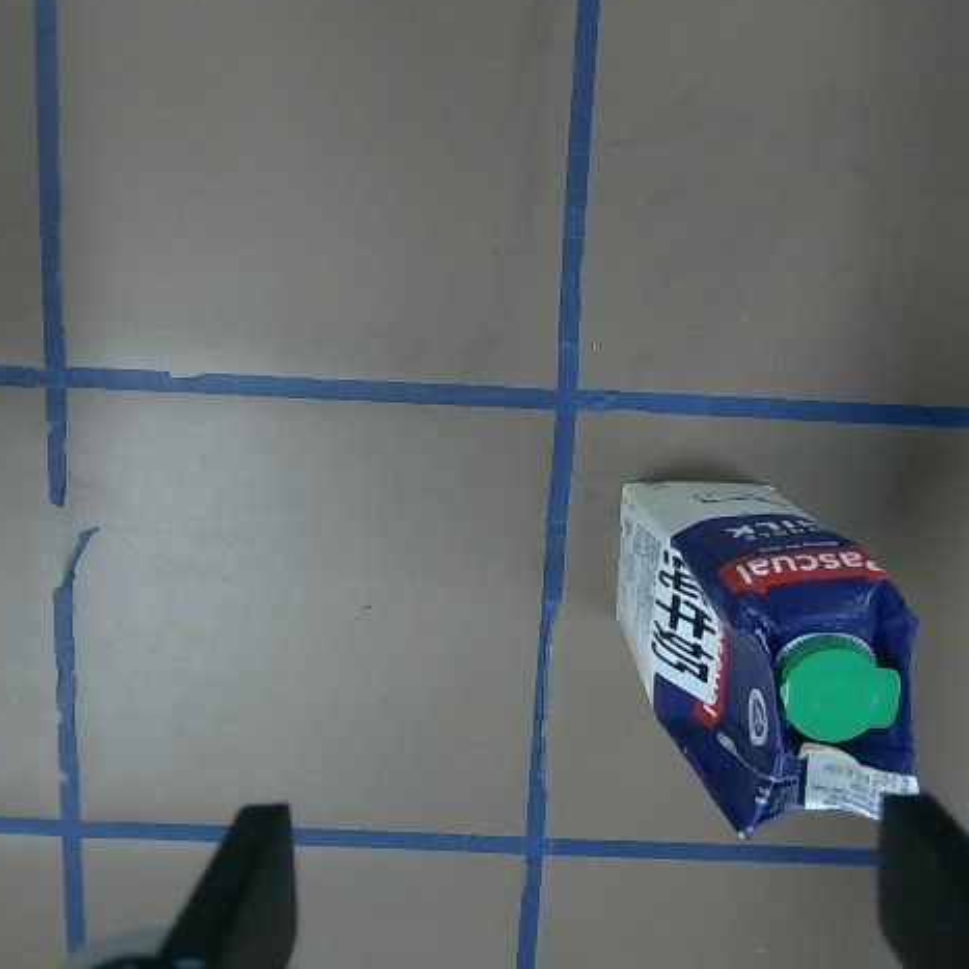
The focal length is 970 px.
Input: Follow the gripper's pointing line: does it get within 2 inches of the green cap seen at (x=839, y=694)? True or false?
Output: false
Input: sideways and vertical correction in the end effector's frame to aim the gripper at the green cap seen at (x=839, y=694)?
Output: 8.9 centimeters to the right / 2.5 centimeters down
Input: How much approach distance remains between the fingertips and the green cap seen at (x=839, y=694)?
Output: 13.3 centimeters
